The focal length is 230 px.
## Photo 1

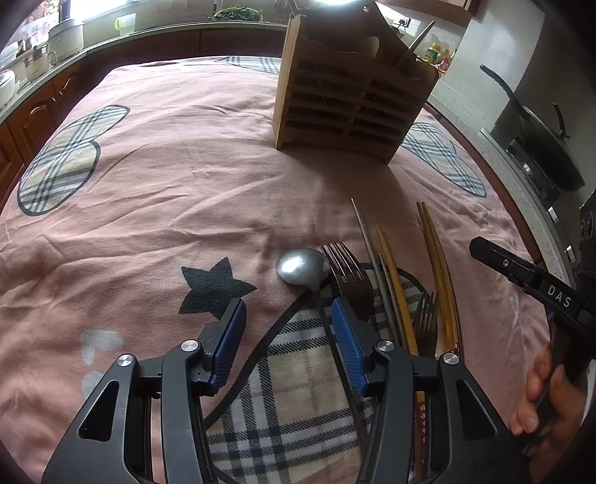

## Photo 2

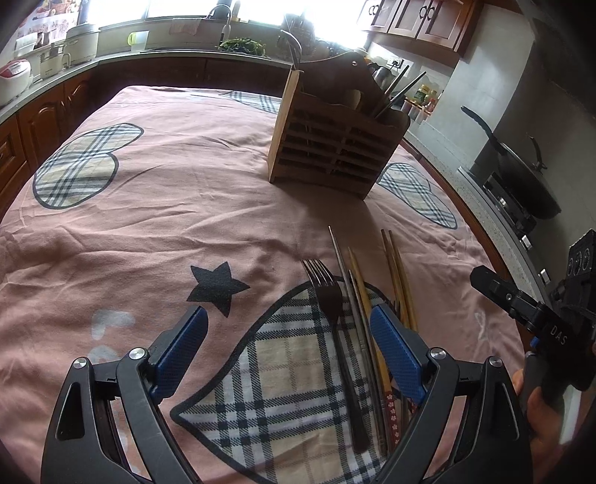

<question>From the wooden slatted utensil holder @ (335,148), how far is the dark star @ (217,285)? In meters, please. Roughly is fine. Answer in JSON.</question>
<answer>{"result_m": 0.20}</answer>
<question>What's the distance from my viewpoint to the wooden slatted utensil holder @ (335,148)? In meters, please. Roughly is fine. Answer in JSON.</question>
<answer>{"result_m": 0.25}</answer>
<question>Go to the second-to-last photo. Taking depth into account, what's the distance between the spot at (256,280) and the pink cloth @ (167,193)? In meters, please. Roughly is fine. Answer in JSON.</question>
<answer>{"result_m": 0.10}</answer>
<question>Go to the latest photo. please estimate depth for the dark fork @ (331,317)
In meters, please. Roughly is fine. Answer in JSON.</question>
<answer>{"result_m": 0.18}</answer>
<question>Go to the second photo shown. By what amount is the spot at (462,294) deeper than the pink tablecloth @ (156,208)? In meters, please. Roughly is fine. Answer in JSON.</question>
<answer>{"result_m": 0.05}</answer>
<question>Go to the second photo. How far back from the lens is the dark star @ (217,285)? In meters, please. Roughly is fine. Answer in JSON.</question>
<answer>{"result_m": 0.17}</answer>
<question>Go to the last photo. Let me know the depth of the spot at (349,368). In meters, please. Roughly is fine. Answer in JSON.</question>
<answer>{"result_m": 0.15}</answer>
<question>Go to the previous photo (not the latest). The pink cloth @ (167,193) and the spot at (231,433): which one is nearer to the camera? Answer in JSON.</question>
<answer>{"result": "spot at (231,433)"}</answer>
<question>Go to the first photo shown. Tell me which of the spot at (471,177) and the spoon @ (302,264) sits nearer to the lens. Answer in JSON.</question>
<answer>{"result": "spoon @ (302,264)"}</answer>
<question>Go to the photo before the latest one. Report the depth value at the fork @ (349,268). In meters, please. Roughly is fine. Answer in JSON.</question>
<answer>{"result_m": 0.15}</answer>
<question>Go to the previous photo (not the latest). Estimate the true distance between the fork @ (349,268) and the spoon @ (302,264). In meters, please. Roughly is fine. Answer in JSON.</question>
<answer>{"result_m": 0.03}</answer>
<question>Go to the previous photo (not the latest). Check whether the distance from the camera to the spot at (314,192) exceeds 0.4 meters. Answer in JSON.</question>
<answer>{"result": false}</answer>
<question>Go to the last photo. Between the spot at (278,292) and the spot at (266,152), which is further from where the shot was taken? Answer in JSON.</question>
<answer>{"result": "spot at (266,152)"}</answer>
